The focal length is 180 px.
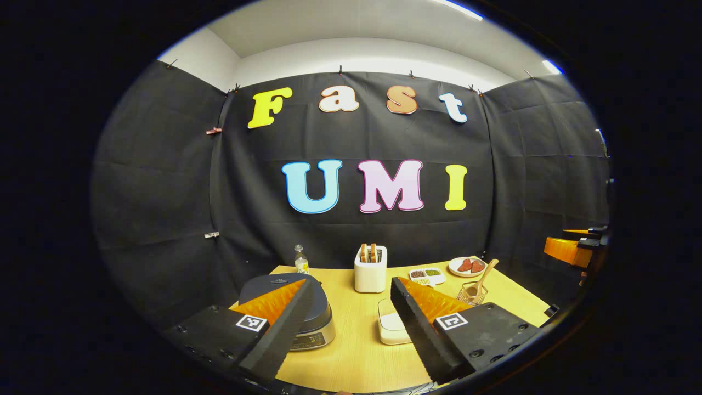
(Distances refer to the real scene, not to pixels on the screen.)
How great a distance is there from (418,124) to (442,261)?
0.898 metres

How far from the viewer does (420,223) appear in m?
0.878

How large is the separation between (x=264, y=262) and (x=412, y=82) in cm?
162.2

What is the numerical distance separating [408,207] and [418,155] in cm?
32.6

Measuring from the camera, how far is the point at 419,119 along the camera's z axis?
0.872 m

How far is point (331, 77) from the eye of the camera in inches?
34.53

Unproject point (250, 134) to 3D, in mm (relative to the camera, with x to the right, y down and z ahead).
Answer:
(-642, -478, 888)

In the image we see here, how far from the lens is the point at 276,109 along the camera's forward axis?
883mm

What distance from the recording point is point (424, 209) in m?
0.873

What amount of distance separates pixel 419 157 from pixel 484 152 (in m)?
0.518

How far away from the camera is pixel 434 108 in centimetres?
86.3

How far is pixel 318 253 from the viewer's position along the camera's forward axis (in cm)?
92.5

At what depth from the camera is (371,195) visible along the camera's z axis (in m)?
0.905

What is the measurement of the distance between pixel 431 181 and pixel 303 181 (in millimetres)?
696

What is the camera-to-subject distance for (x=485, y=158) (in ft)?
2.858

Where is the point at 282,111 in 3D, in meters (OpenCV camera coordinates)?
(-0.436, -0.630, 0.889)

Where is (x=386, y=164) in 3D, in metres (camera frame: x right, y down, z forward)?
(0.178, -0.218, 0.894)

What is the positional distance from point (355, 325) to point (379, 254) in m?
0.344
